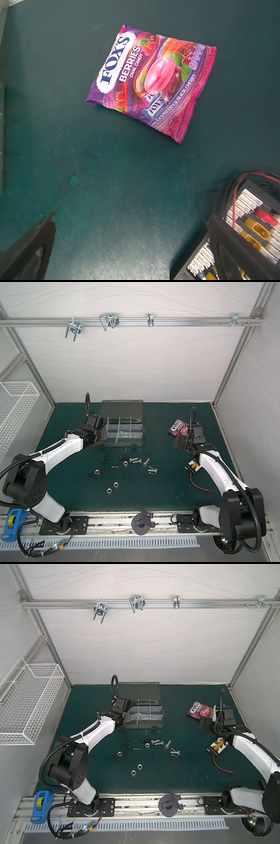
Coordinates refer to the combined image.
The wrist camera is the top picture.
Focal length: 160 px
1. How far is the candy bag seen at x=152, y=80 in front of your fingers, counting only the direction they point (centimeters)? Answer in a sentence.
Looking down the gripper's axis, the fingertips are behind the candy bag seen at x=152, y=80 by 15.7 cm.
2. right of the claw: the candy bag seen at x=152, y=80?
Yes
